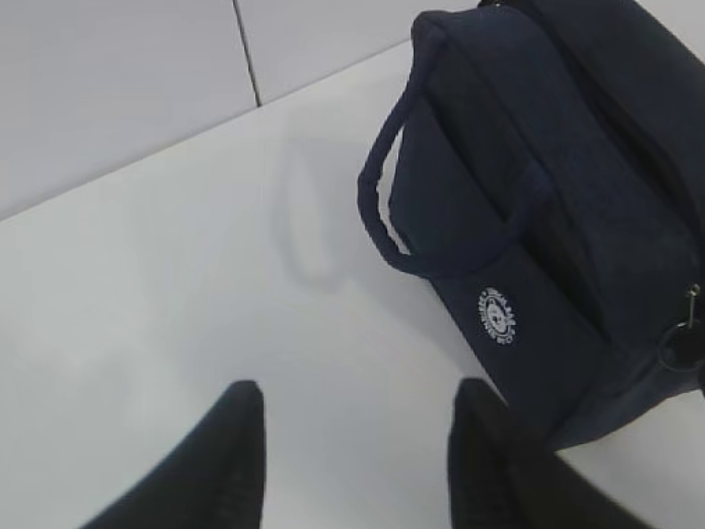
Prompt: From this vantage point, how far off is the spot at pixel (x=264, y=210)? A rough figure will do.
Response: 0.54 metres

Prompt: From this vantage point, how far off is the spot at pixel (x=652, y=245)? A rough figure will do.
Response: 0.29 metres

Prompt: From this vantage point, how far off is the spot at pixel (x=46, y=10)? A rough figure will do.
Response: 0.44 metres

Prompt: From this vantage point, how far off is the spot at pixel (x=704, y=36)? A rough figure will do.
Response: 0.62 metres

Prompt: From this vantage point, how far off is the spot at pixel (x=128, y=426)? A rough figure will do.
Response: 0.44 metres

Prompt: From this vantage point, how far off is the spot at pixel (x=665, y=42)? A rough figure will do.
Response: 0.33 metres

